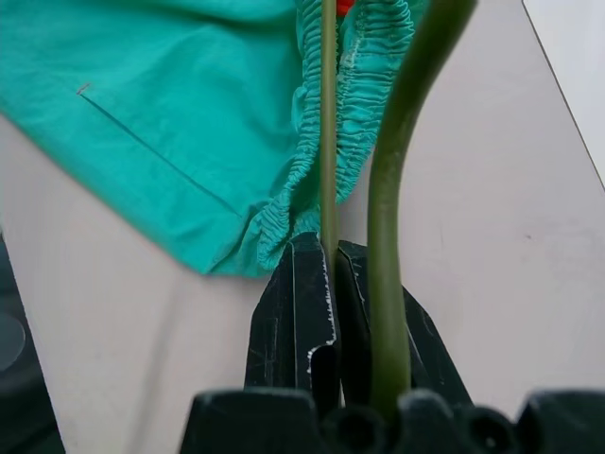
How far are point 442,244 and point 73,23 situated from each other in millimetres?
258

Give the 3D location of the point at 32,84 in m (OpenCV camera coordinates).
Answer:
(-0.149, -0.078, 0.204)

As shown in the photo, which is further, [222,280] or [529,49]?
[529,49]

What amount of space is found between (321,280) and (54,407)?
195mm

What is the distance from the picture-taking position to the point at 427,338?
0.062 m

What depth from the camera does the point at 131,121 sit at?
0.689 ft

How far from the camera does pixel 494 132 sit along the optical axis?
0.836 feet

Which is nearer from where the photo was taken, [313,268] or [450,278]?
[313,268]

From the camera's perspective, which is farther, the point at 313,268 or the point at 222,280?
the point at 222,280

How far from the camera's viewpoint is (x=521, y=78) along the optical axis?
0.268 meters

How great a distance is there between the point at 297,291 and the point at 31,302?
19.1 centimetres

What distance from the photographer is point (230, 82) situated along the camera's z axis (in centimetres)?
22.3

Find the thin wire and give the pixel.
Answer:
[329,113]

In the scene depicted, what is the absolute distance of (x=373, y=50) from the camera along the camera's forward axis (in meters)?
0.114

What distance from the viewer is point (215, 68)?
0.223 meters

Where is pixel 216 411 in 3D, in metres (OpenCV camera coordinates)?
(-0.011, 0.024, 0.047)

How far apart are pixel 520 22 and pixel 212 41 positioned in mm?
227

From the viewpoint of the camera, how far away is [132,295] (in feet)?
0.660
